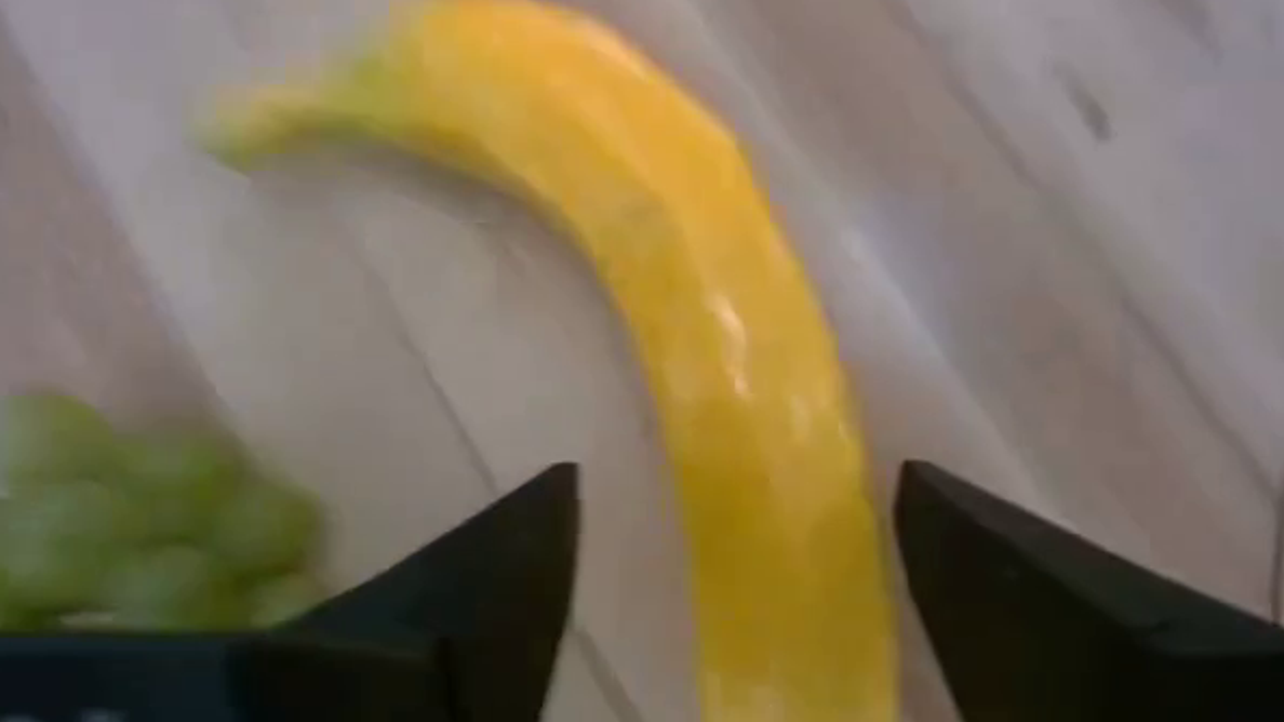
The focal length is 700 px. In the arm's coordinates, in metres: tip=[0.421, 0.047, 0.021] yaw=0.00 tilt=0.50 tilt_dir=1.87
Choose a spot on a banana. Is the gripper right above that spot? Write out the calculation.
Banana: at (720, 416)
Where the gripper would land: (739, 490)
Error right in the picture ≈ -0.003 m
Error up in the picture ≈ 0.012 m
Picture right, in the arm's axes = (cos(yaw), sin(yaw)) = (cos(0.00), sin(0.00)) = (1.000, 0.000)
Picture up, in the arm's axes = (-sin(yaw), cos(yaw)) = (0.000, 1.000)
Move = error right × picture right + error up × picture up = -0.003 × (1.000, 0.000) + 0.012 × (0.000, 1.000) = (-0.003, 0.012) m
New position = tip + move = (0.421, 0.047) + (-0.003, 0.012) = (0.418, 0.059) m
Length of the move = √((-0.003)² + 0.012²) = 0.012 m
Lined up (within 0.02 m)? 0.012 < 0.02, so yes
